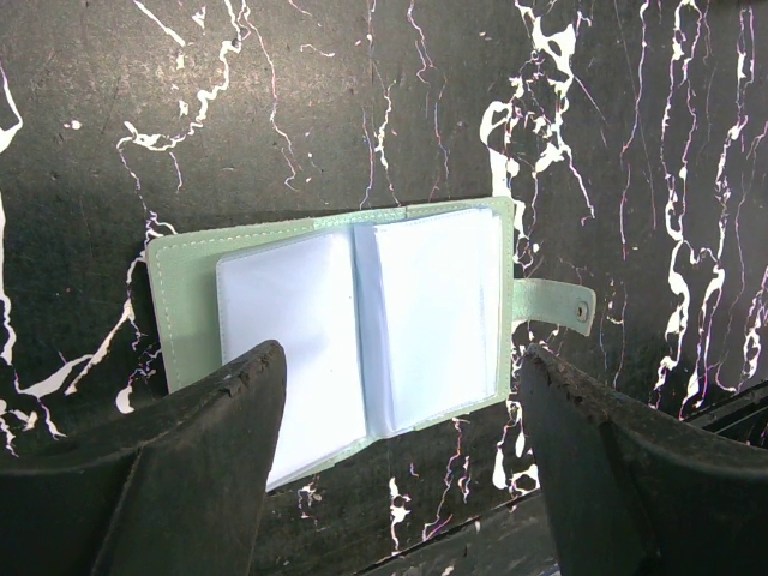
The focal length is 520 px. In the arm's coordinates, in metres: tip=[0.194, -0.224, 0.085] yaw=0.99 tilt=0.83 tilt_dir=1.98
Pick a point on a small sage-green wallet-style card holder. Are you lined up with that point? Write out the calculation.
Small sage-green wallet-style card holder: pixel (388, 299)
Going straight down, the gripper lands at: (320, 310)
Offset right in the picture ≈ 0.027 m
Offset up in the picture ≈ 0.002 m
Picture right, in the arm's axes = (cos(yaw), sin(yaw)) = (cos(0.99), sin(0.99)) = (0.549, 0.836)
Picture up, in the arm's axes = (-sin(yaw), cos(yaw)) = (-0.836, 0.549)
Move = offset right · picture right + offset up · picture up = 0.027 · (0.549, 0.836) + 0.002 · (-0.836, 0.549) = (0.013, 0.024) m
Target = tip + move = (0.194, -0.224) + (0.013, 0.024) = (0.207, -0.200) m
Distance to move = √(0.013² + 0.024²) = 0.027 m
Lined up (within 0.02 m)? 0.027 ≥ 0.02, so no
